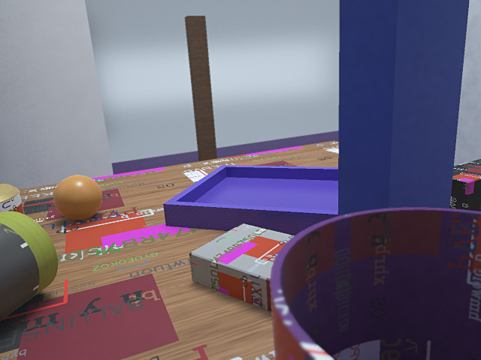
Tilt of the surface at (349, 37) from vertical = 0 deg
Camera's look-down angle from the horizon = 16 deg
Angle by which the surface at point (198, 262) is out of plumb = 0 deg
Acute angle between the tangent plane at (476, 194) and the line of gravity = 0 deg
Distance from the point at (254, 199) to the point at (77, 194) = 161 mm
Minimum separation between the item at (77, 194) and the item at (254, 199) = 71 mm
